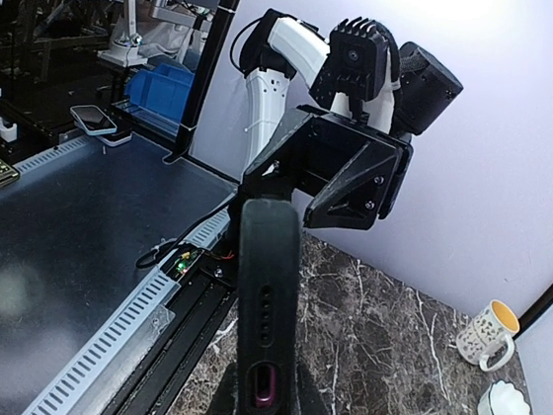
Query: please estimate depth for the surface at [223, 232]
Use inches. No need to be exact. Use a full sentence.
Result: The estimated depth of the surface at [223, 232] from the camera is 25 in.
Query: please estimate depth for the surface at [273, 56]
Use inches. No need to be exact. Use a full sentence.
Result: The estimated depth of the surface at [273, 56] from the camera is 21 in.
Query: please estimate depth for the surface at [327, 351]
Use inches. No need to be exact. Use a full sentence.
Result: The estimated depth of the surface at [327, 351] from the camera is 19 in.
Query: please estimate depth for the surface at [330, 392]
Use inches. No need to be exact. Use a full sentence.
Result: The estimated depth of the surface at [330, 392] from the camera is 17 in.
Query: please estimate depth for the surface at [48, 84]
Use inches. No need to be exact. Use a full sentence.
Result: The estimated depth of the surface at [48, 84] from the camera is 94 in.
